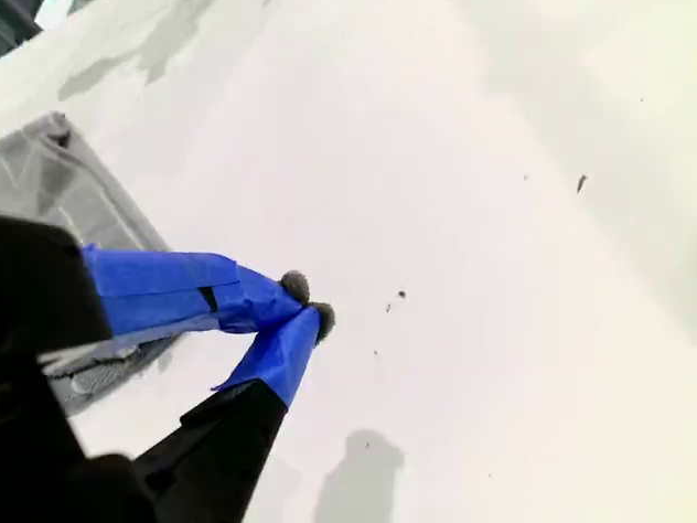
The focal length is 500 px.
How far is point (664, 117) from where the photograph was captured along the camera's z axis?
0.199 m

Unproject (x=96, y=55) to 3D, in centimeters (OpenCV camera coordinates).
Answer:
(-22.9, -18.7, 45.6)

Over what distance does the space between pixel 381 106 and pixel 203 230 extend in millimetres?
120

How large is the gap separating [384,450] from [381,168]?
0.436ft

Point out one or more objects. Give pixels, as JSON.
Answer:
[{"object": "towel", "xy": [71, 183]}]

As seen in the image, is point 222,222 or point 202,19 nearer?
point 222,222

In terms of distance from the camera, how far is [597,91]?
21.8 centimetres

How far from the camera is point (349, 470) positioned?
0.186 metres

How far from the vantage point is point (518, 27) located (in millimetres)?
257

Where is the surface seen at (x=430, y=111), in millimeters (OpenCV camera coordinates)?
(42, -76, 253)

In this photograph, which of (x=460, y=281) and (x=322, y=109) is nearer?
(x=460, y=281)

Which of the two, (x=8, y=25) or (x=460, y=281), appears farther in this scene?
(x=8, y=25)

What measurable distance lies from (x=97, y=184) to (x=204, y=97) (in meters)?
0.095

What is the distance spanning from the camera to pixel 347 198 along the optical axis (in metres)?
0.248

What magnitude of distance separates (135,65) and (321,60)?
0.191 metres

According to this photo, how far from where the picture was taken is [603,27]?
0.233m

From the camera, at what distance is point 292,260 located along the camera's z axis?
0.243 meters

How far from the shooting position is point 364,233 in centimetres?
23.4
